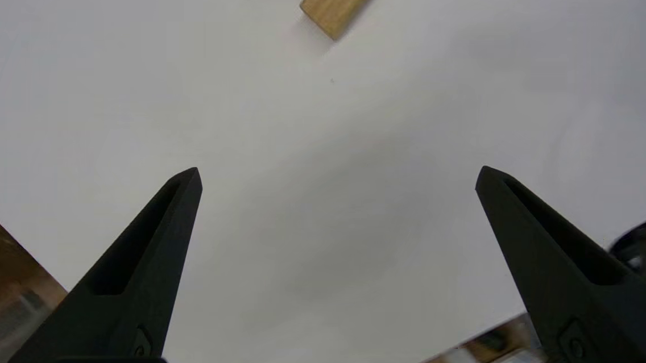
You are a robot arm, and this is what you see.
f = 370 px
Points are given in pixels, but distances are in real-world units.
- If I drew a straight line from the point at x=148, y=332 to the point at x=203, y=117, how long would it be? Roughly is fine. Tell me briefly.
- Roughly 235 mm.
- Where along the depth axis is the point at x=95, y=62, counting from the camera? Roughly is fine. Tell me briefly.
- Roughly 286 mm from the viewpoint.
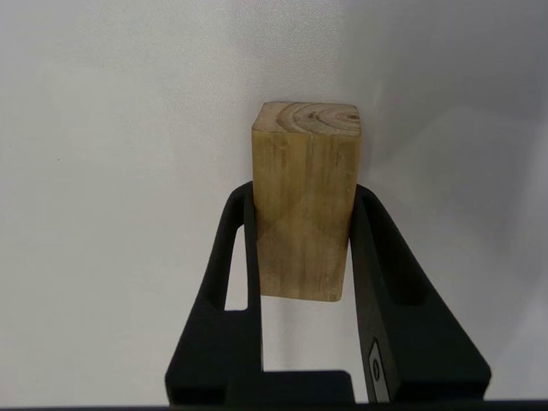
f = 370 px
- If I drew a straight line from the point at x=37, y=343 to the point at x=396, y=343, how long would it be? Roughly is fine. Tell me briefly.
- Roughly 243 mm.
- Where along the depth axis is the point at x=396, y=343, counting from the camera? Roughly is fine. Tell me briefly.
- Roughly 68 mm from the viewpoint.
